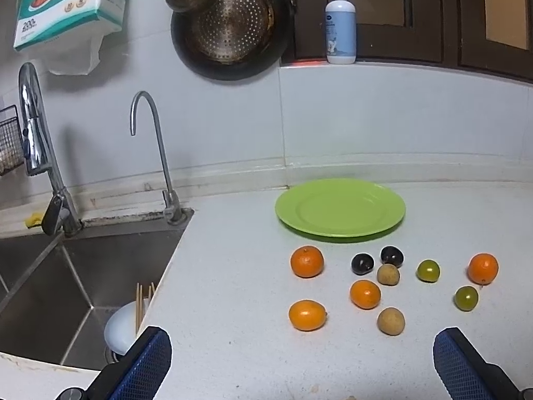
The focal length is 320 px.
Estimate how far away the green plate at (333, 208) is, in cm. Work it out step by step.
Actual size ≈ 21.5 cm
Edge pixels: (275, 208), (405, 208)
Apparent size = 405 - 275 = 130 px
Depth = focal length * actual size / apparent size = 320 * 21.5 / 130 = 52.9 cm
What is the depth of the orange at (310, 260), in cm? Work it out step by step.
Actual size ≈ 4.0 cm
Edge pixels: (291, 267), (322, 256)
Apparent size = sqrt((322 - 291)^2 + (267 - 256)^2) = 33 px
Depth = focal length * actual size / apparent size = 320 * 4.0 / 33 = 38.8 cm
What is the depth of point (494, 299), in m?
0.334
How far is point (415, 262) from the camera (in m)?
0.411
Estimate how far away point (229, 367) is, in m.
0.282
